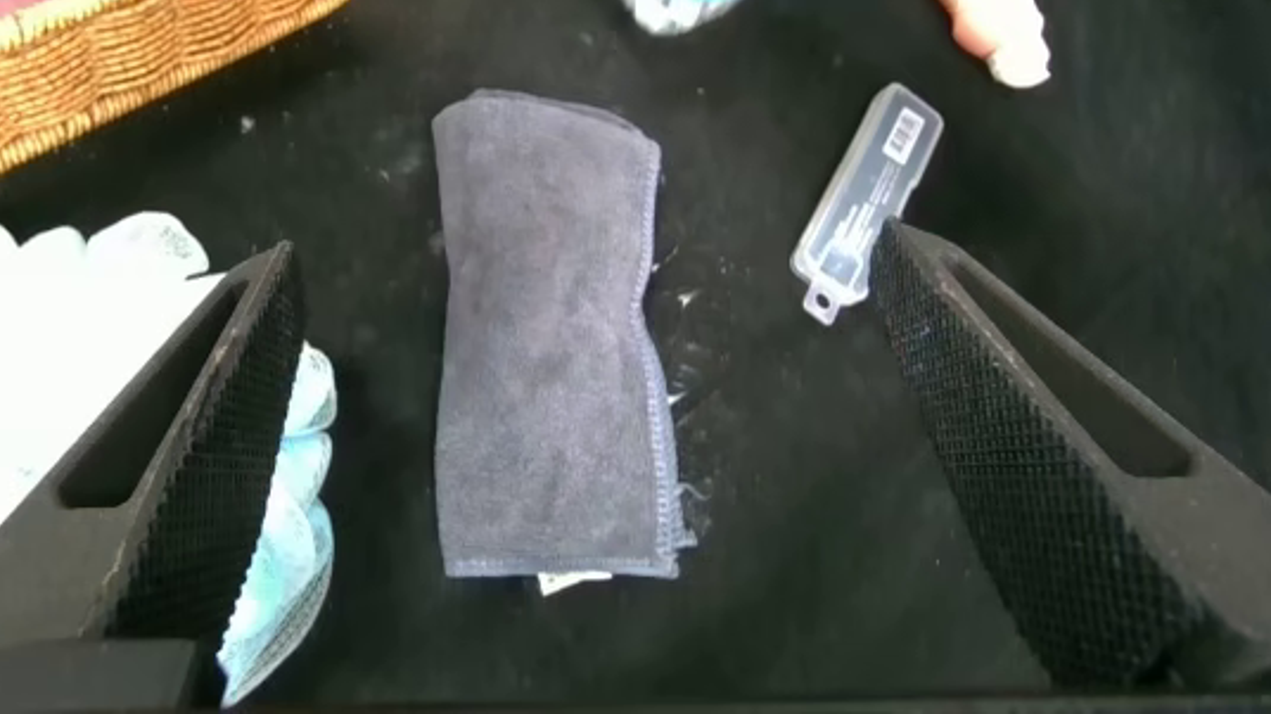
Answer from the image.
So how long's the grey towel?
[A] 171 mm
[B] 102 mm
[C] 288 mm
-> A
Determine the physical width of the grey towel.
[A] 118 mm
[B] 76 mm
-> B
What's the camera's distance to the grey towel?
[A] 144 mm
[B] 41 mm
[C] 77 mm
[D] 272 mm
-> D
